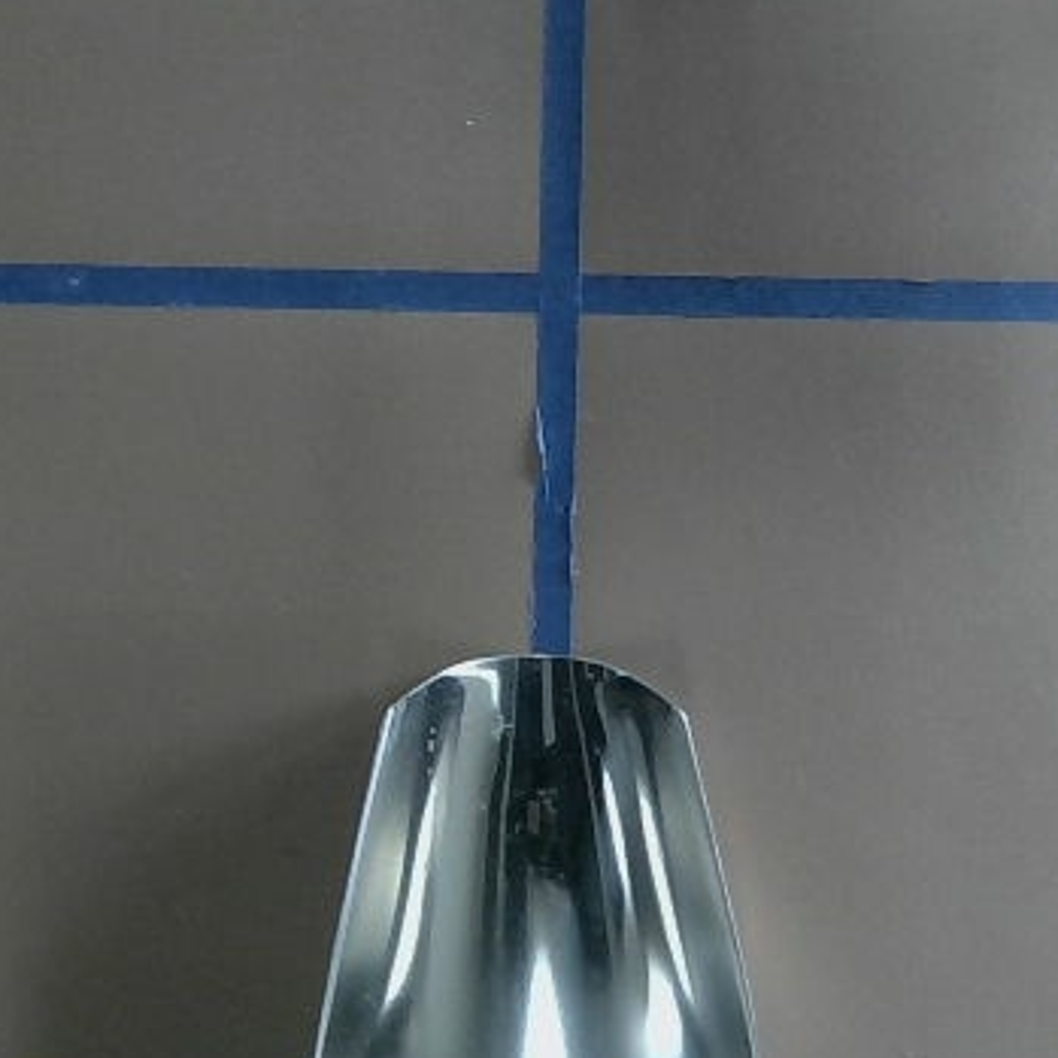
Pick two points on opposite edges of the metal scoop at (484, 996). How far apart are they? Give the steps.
True size ~ 9.4 cm
Opposite edges: (329, 987), (750, 1014)
Apparent size = sqrt((750 - 329)**2 + (1014 - 987)**2) = 422 px
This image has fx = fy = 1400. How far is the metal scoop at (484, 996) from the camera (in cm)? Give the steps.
Distance from the camera = focal length * true size / apparent size = 1400 * 9.4 / 422 = 31.2 cm
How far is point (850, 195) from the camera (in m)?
0.345
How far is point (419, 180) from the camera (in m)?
0.343
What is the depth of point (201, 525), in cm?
34.2
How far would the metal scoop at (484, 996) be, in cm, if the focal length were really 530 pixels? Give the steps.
Distance from the camera = focal length * true size / apparent size = 530 * 9.4 / 422 = 11.8 cm
